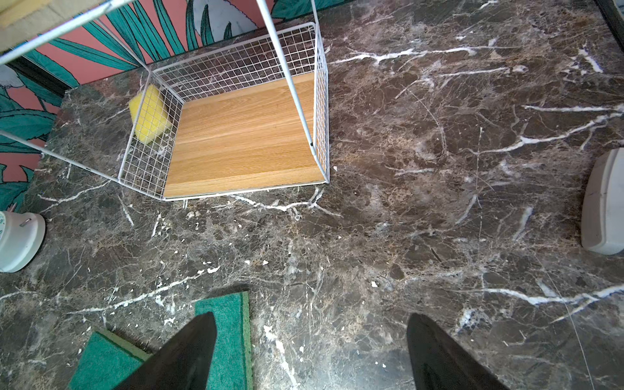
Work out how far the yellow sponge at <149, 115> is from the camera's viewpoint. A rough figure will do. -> about 45 centimeters
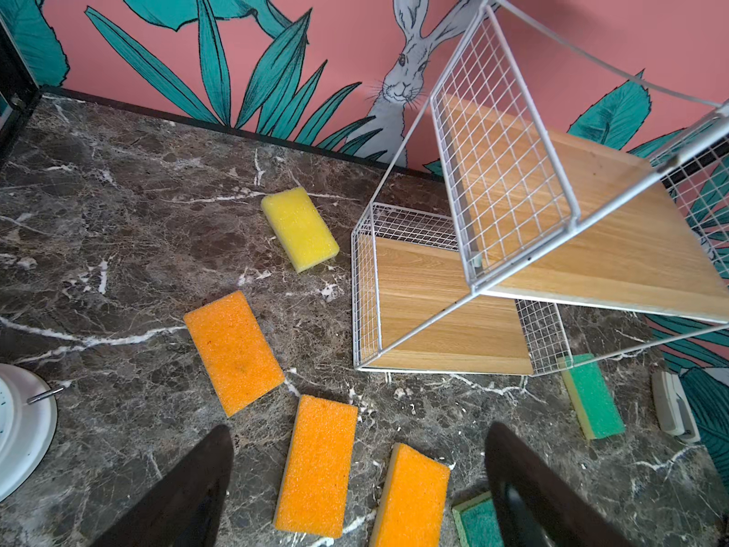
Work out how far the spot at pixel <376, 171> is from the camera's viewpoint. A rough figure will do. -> about 57 centimeters
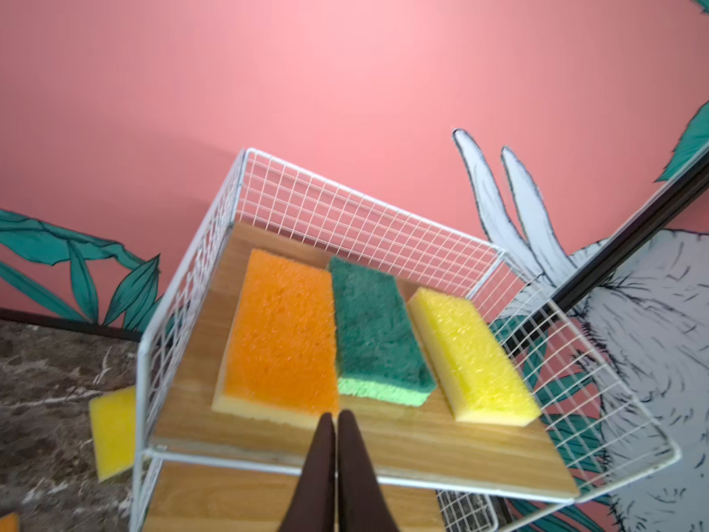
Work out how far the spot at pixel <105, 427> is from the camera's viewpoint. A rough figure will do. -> about 44 centimeters
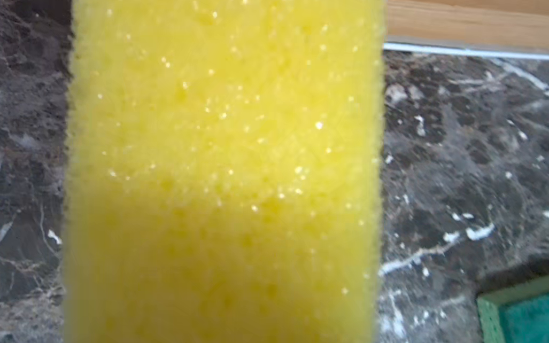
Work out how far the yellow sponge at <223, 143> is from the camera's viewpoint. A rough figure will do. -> about 7 centimeters
